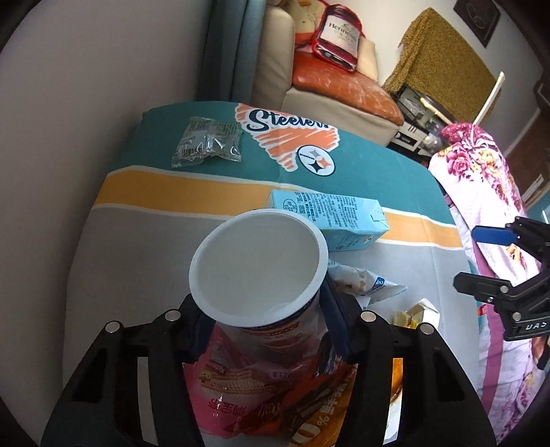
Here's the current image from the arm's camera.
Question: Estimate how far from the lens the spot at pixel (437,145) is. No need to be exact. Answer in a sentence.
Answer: Seen from the camera, the spot at pixel (437,145) lies at a depth of 118 cm.

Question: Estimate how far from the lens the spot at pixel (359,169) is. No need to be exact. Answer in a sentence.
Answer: Seen from the camera, the spot at pixel (359,169) lies at a depth of 30 cm.

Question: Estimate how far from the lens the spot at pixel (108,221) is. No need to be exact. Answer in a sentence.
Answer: Seen from the camera, the spot at pixel (108,221) lies at a depth of 17 cm.

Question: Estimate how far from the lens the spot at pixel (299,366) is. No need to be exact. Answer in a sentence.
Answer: Seen from the camera, the spot at pixel (299,366) lies at a depth of 11 cm.

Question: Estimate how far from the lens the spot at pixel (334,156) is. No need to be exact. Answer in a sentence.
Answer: Seen from the camera, the spot at pixel (334,156) lies at a depth of 30 cm.

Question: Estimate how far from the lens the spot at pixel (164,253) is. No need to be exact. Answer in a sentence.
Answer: Seen from the camera, the spot at pixel (164,253) lies at a depth of 17 cm.

